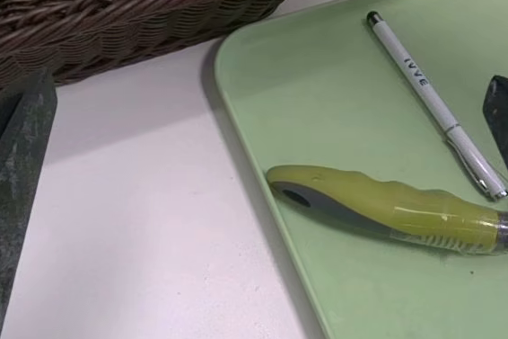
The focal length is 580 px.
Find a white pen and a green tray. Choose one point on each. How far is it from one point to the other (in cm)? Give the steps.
White pen: pixel (489, 182), depth ≈ 31.9 cm
Green tray: pixel (445, 324), depth ≈ 28.8 cm
Offset across the image ≈ 7.6 cm
Depth offset = 31.9 − 28.8 = 3.1 cm
Distance = √(offset across the image² + depth offset²) = √(7.6² + 3.1²) = 8.2 cm
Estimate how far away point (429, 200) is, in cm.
29.0
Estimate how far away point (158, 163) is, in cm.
32.7
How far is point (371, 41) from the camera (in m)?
0.372
